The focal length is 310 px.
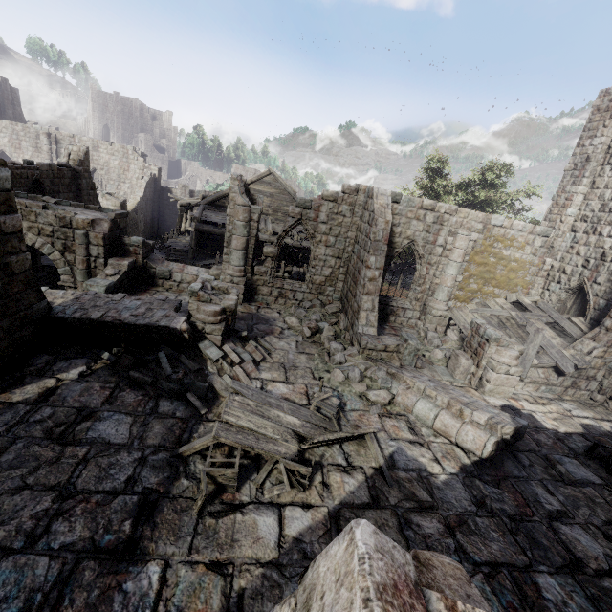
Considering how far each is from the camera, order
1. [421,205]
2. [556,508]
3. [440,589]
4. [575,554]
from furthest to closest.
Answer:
[421,205] > [556,508] > [575,554] > [440,589]

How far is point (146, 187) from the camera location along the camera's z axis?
104 ft

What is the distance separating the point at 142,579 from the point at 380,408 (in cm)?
637

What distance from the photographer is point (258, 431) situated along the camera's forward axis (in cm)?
623

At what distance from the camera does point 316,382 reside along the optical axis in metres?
9.41

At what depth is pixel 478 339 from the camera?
36.4 ft

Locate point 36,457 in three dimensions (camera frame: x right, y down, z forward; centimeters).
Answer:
(-484, 273, 550)

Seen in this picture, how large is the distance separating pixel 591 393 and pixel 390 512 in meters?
11.4

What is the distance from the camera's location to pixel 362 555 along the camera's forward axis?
104 centimetres

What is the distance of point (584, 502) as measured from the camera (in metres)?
7.04

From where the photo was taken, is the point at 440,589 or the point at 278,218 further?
the point at 278,218

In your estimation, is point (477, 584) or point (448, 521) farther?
point (448, 521)

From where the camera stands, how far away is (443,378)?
1105 centimetres

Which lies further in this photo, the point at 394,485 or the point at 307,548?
the point at 394,485

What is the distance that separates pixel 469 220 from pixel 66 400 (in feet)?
52.5

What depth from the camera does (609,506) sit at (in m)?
7.07

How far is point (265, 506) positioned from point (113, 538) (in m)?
2.33

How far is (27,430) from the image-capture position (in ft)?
19.6

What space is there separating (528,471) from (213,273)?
42.5 ft

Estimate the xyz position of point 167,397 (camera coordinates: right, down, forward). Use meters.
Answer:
(-3.40, 2.25, 7.54)

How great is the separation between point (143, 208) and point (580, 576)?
122 ft

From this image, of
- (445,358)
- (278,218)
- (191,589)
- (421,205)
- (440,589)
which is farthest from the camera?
(278,218)

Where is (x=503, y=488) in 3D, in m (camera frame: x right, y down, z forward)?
(4.50, 4.15, 6.97)
